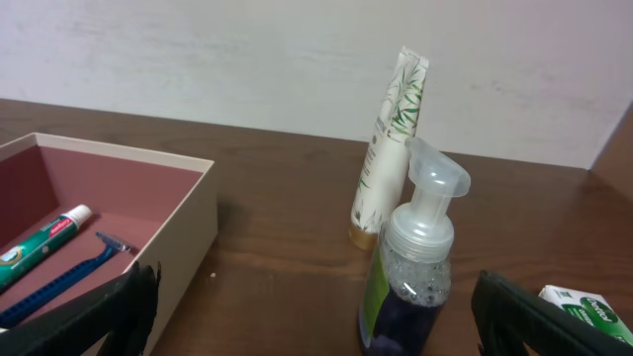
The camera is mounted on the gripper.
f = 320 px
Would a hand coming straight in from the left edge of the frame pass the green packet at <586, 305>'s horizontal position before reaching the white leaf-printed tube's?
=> No.
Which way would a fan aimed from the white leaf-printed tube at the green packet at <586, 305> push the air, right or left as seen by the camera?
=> Right.
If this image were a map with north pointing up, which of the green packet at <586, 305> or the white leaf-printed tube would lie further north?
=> The white leaf-printed tube.
